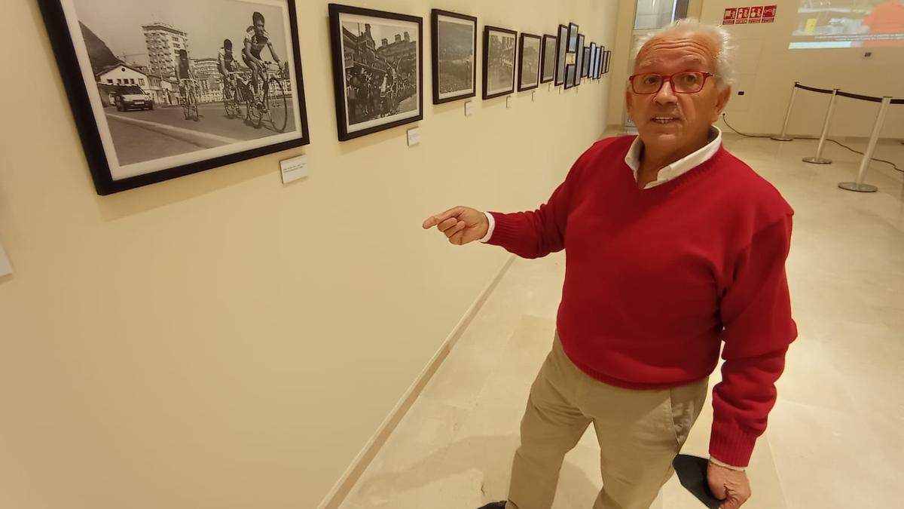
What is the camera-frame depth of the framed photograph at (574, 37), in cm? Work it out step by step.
Edges: (574, 23), (572, 53)
True span across the line of sight ≈ 32.0 cm
Span in pixels = √((574 - 572)² + (53 - 23)²) = 30 px
Focal length ≈ 440 px
Depth = focal length · true span / span in pixels = 440 · 32.0 / 30 = 469.3 cm
